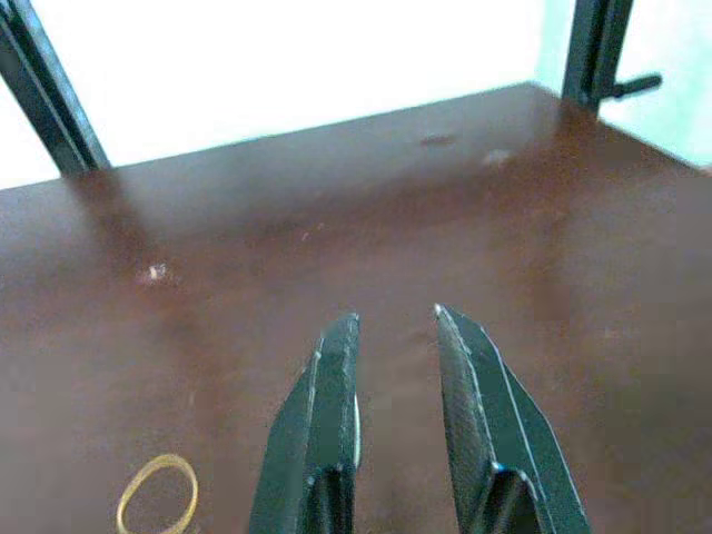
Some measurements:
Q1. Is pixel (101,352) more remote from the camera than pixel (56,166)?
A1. no

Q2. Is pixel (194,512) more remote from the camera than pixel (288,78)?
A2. no

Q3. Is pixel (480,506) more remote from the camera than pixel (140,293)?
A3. no

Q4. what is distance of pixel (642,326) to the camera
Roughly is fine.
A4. 29cm

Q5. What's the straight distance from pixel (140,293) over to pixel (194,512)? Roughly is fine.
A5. 21cm

